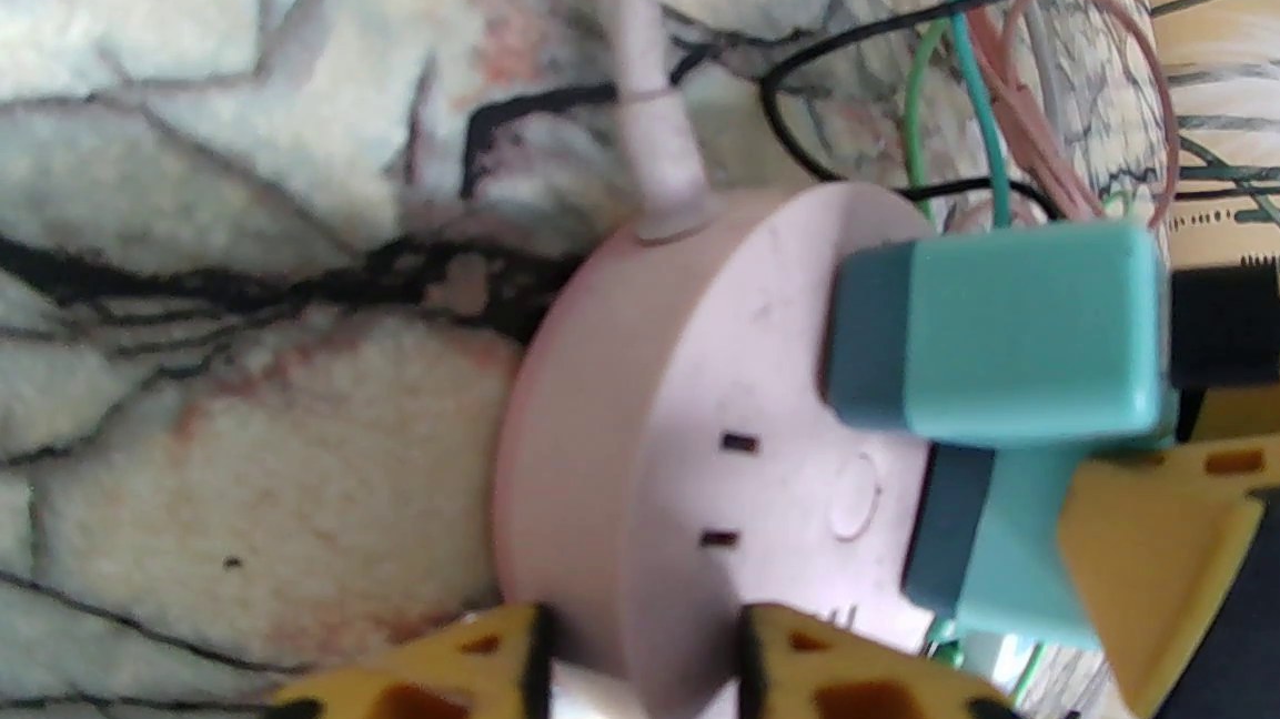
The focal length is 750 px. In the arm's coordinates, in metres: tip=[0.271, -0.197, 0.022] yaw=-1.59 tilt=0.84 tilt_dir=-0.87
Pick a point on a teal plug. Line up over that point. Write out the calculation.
Teal plug: pixel (999, 333)
Where the gripper would land: (607, 611)
Offset right in the image ≈ 0.024 m
Offset up in the image ≈ 0.037 m
Image right, in the arm's axes = (cos(yaw), sin(yaw)) = (cos(-1.59), sin(-1.59)) = (-0.019, -1.000)
Image up, in the arm's axes = (-sin(yaw), cos(yaw)) = (1.000, -0.019)
Move = offset right × image right + offset up × image up = 0.024 × (-0.019, -1.000) + 0.037 × (1.000, -0.019) = (0.037, -0.025) m
New position = tip + move = (0.271, -0.197) + (0.037, -0.025) = (0.308, -0.222) m
Distance to move = √(0.037² + (-0.025)²) = 0.045 m
Lined up already (within 0.02 m)? 0.045 ≥ 0.02, so no
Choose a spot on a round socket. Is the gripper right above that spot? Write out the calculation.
Round socket: pixel (688, 411)
Where the gripper would land: (607, 611)
Offset right in the image ≈ 0.002 m
Offset up in the image ≈ 0.029 m
Image right, in the arm's axes = (cos(yaw), sin(yaw)) = (cos(-1.59), sin(-1.59)) = (-0.019, -1.000)
Image up, in the arm's axes = (-sin(yaw), cos(yaw)) = (1.000, -0.019)
Move = offset right × image right + offset up × image up = 0.002 × (-0.019, -1.000) + 0.029 × (1.000, -0.019) = (0.029, -0.003) m
New position = tip + move = (0.271, -0.197) + (0.029, -0.003) = (0.300, -0.200) m
Distance to move = √(0.029² + (-0.003)²) = 0.029 m
Lined up (within 0.02 m)? 0.029 ≥ 0.02, so no
